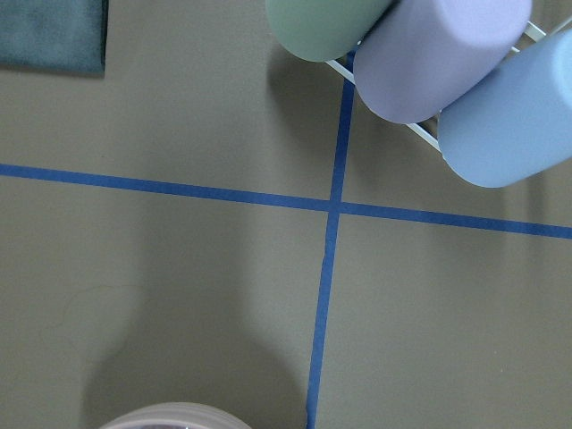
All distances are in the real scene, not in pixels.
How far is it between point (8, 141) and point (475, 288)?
1.425 feet

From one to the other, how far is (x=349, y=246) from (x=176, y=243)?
153mm

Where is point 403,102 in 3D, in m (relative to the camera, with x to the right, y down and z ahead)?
(0.077, -0.073, 0.274)

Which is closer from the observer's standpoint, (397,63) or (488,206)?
(397,63)

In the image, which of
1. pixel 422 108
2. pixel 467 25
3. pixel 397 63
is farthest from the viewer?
pixel 422 108

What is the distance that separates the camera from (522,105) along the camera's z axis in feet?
0.732

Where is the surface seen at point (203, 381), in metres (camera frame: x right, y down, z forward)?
(-0.074, 0.149, 0.367)

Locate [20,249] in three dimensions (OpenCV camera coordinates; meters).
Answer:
(-0.239, 0.033, 0.368)

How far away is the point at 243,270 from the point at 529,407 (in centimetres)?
28.1

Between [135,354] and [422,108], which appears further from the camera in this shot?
[135,354]

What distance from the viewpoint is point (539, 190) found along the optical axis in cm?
36.2

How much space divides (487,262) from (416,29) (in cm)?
22.7

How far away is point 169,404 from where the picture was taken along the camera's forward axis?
31.3 cm

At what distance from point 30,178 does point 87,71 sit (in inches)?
4.24

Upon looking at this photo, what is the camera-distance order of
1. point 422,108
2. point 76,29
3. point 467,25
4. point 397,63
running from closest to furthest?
point 467,25, point 397,63, point 422,108, point 76,29

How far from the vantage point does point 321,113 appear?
0.364 m

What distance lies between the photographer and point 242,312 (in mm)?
366

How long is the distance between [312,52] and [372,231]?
0.521 ft

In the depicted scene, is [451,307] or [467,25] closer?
[467,25]

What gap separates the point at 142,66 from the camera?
0.365m

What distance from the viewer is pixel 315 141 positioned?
36.4 cm

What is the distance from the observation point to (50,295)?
0.368m

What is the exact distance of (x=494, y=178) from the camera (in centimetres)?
27.6
